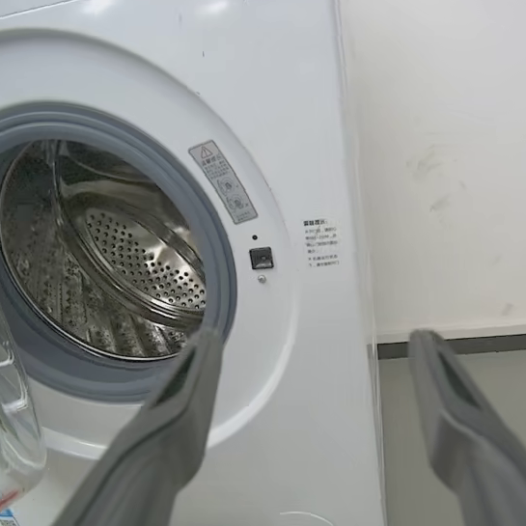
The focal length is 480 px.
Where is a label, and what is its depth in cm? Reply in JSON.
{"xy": [218, 170], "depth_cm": 44.6}
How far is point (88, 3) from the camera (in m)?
0.384
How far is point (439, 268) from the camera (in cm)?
106.3
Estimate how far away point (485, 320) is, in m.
1.104
